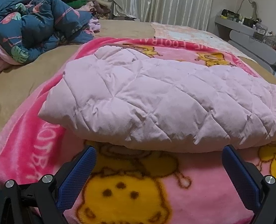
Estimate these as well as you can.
Please compare pixel [258, 57] and the pink cartoon fleece blanket at [133, 195] and say which is nearer to the camera.
A: pixel [258, 57]
B: the pink cartoon fleece blanket at [133, 195]
Answer:
B
Compute the depth of pixel [50, 170] in camera coordinates.
A: 15.1 cm
B: 22.2 cm
C: 6.9 cm
D: 10.2 cm
Answer:
B
Next: pixel [218, 152] or pixel [114, 99], which is closer to the camera?
A: pixel [218, 152]
B: pixel [114, 99]
Answer:
B
How far back from the lens is pixel [98, 12]?
A: 1884.4 cm
B: 197.9 cm
C: 419.5 cm
D: 889.1 cm
Answer:
B
Which is nearest the camera out of pixel [44, 39] and the pale pink quilted jacket at [171, 98]?
A: the pale pink quilted jacket at [171, 98]
B: pixel [44, 39]
Answer:
A
In this picture, how far from the camera is pixel [244, 213]?
A: 17.5 cm
B: 33.9 cm
C: 9.0 cm
Answer:
A
Using depth, how far is pixel [114, 99] from pixel [258, 57]?
A: 205.9 cm
B: 104.7 cm
Answer:
A
